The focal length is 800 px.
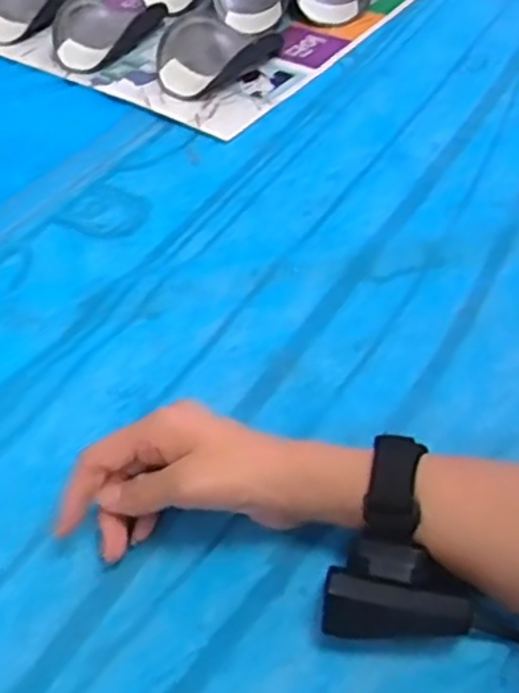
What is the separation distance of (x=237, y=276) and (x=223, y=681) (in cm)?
28.8

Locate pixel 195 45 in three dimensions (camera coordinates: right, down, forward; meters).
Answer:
(-0.070, -0.325, 0.833)

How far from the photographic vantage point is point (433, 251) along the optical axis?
24.04 inches

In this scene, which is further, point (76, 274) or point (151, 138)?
point (151, 138)

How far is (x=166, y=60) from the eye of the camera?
82.5cm

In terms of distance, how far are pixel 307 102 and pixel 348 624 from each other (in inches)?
20.58

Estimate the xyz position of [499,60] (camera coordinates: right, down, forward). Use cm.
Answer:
(25.1, -29.7, 80.2)

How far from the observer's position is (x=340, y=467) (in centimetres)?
43.9

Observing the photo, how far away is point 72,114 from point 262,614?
55.7 cm

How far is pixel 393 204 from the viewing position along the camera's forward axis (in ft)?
2.113

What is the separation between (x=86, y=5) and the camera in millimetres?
930

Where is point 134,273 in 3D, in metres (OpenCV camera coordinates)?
(-0.098, -0.058, 0.626)

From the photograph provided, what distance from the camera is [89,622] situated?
0.445 meters

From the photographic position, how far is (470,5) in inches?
37.05

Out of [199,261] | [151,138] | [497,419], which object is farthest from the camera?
[151,138]

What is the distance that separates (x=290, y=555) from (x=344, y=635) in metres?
0.058

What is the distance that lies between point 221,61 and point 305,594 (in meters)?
0.565

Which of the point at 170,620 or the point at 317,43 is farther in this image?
the point at 317,43

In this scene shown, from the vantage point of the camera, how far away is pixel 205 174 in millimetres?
699

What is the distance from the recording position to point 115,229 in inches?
26.18

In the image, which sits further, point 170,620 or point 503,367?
point 503,367

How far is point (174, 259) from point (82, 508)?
24.0 centimetres

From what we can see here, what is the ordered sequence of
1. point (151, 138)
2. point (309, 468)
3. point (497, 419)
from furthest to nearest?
point (151, 138), point (497, 419), point (309, 468)
